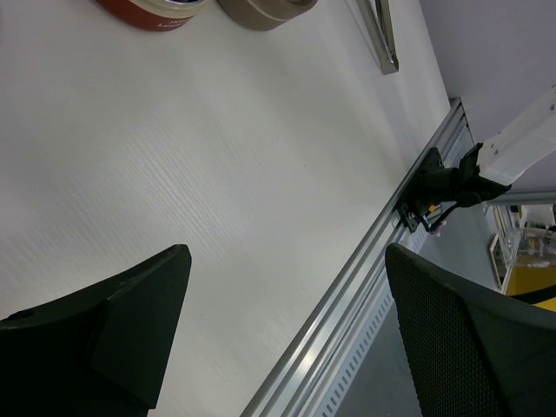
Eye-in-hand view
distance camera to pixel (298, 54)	43.5 centimeters
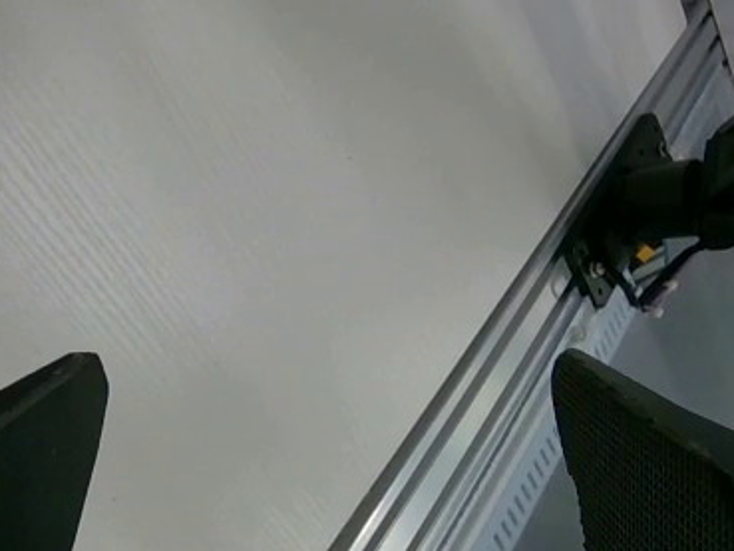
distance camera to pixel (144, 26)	34.5 centimeters
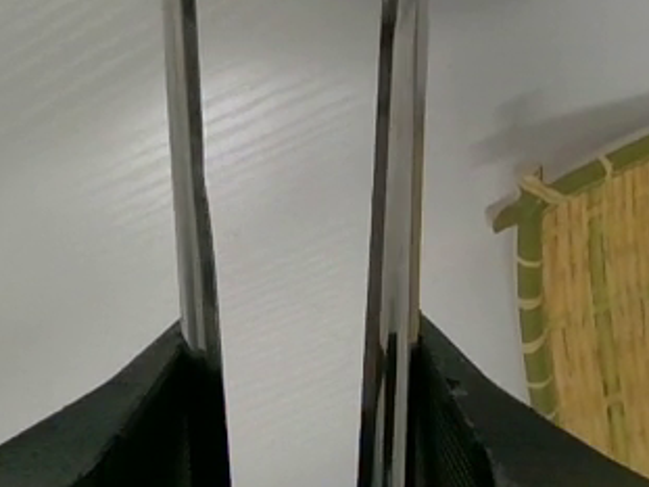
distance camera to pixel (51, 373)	28.9 centimeters
